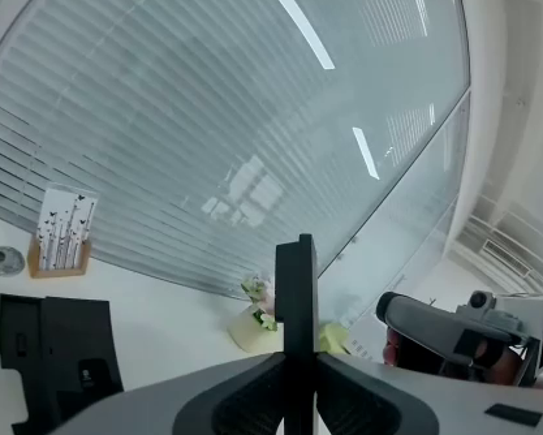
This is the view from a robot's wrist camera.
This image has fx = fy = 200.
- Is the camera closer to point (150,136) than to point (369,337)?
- yes
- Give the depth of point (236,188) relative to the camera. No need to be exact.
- about 18 in
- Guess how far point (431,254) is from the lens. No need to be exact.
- about 79 in
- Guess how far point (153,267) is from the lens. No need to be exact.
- about 17 in
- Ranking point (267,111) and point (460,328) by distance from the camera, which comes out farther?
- point (267,111)
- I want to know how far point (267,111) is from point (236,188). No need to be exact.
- about 7 in
